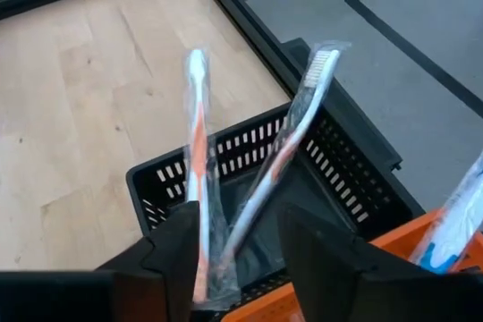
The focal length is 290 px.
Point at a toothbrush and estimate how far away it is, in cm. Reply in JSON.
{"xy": [197, 193], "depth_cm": 19.5}
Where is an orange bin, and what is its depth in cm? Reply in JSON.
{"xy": [275, 308], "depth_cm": 15.9}
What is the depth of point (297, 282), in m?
0.088
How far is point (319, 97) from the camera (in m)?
0.207
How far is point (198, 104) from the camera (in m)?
0.198
